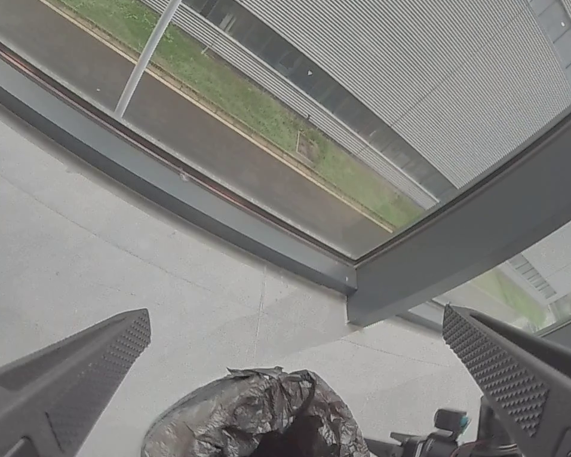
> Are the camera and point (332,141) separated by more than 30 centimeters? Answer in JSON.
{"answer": true}
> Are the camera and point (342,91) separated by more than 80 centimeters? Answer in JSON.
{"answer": false}
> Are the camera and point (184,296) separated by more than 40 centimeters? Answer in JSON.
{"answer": true}
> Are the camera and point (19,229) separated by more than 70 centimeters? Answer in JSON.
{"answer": false}
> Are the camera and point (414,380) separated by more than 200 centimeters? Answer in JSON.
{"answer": false}
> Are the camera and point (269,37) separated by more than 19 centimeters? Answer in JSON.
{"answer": true}
